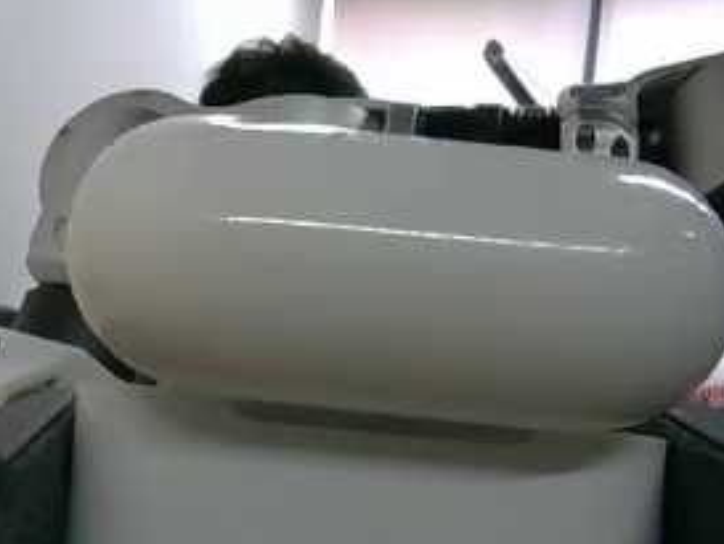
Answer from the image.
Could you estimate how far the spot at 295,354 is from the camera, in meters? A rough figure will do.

0.08 meters.

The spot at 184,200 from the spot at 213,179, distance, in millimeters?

3 millimeters.

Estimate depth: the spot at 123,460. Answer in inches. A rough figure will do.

3 inches.

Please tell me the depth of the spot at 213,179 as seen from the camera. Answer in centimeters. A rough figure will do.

8 centimeters.

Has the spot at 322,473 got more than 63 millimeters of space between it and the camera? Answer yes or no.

Yes.

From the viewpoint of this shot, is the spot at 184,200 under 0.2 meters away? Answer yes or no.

Yes.

